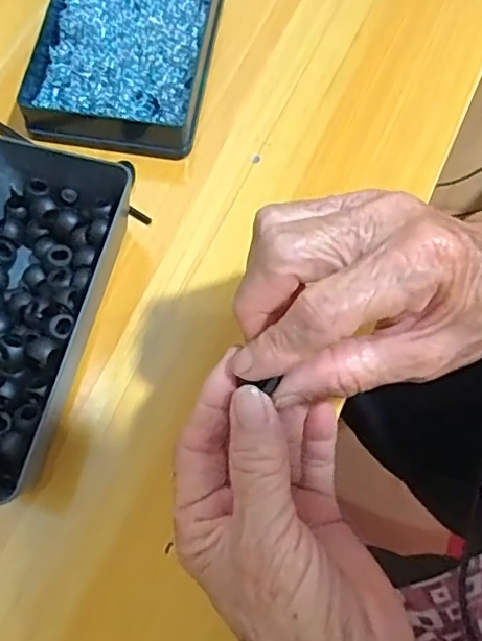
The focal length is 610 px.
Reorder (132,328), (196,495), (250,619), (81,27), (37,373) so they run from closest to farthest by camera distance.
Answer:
(250,619)
(196,495)
(37,373)
(132,328)
(81,27)

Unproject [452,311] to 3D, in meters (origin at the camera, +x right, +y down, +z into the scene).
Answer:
(0.075, -0.003, 0.228)

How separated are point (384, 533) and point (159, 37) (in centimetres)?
63.9

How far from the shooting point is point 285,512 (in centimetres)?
23.0

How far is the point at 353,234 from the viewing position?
225mm

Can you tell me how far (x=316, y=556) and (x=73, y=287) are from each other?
0.588 feet

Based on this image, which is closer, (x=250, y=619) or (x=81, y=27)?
(x=250, y=619)

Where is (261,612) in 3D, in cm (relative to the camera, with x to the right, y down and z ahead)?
(0.7, 10.3, 22.0)

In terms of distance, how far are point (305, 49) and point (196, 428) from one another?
0.283 m

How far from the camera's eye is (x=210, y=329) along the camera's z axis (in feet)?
1.142

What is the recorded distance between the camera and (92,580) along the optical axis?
0.330 meters

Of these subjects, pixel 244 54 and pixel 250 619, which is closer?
pixel 250 619

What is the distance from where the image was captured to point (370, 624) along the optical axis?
0.761 ft

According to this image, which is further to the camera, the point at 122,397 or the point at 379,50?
the point at 379,50

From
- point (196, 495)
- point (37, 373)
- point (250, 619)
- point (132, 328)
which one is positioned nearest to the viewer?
point (250, 619)

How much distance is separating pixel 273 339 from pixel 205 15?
0.267 meters

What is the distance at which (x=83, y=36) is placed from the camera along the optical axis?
389mm

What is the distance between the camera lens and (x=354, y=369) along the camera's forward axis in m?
0.238

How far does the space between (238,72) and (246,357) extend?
246 millimetres

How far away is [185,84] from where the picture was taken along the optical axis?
38.4 cm

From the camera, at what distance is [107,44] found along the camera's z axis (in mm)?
386

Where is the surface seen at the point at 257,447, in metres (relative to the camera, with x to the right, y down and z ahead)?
(0.006, 0.048, 0.237)

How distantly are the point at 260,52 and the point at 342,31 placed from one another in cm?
6.0
